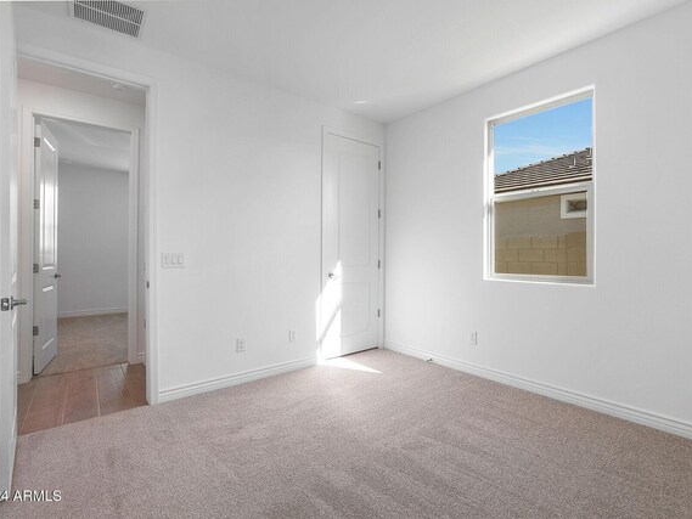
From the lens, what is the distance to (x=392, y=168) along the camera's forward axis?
4.39 metres

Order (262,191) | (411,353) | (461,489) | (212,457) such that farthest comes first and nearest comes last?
1. (411,353)
2. (262,191)
3. (212,457)
4. (461,489)

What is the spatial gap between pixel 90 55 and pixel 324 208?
2.12m

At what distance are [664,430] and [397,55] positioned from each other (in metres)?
3.16

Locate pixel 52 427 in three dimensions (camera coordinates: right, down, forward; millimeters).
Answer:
(-1887, 1084, 2579)

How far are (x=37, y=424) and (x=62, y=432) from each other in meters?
0.27

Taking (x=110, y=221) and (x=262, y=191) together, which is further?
(x=110, y=221)

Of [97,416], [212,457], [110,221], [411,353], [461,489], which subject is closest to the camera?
[461,489]

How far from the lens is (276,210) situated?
3577 millimetres

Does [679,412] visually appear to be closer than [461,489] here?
No

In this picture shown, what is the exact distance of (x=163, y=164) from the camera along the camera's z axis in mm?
2951

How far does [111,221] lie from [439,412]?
685cm

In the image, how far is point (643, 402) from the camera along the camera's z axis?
8.04ft

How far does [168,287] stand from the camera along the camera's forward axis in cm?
299

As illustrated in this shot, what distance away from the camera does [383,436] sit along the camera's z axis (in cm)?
237

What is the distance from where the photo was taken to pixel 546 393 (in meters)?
2.96

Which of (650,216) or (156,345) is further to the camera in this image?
(156,345)

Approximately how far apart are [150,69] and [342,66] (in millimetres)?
1435

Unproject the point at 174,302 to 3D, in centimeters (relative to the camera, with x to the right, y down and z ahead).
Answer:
(-131, 33, 302)

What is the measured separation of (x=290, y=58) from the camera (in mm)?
3016

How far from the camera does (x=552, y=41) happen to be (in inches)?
105

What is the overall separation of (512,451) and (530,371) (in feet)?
3.61

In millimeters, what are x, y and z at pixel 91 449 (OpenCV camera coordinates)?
(-1458, 1092, 2287)
